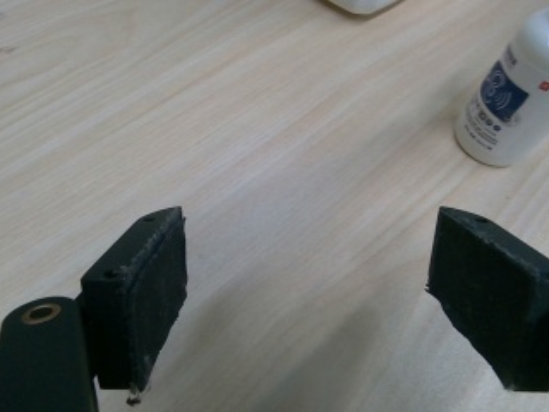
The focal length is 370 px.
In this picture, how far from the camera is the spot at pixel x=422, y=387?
114 mm

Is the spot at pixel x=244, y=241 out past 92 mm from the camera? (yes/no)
Yes

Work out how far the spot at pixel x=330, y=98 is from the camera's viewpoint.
168 mm

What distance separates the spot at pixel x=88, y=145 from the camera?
151 mm

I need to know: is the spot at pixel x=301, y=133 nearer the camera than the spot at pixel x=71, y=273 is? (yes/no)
No

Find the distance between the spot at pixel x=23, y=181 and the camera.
142 mm

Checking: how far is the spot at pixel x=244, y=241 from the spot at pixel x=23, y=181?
88 mm

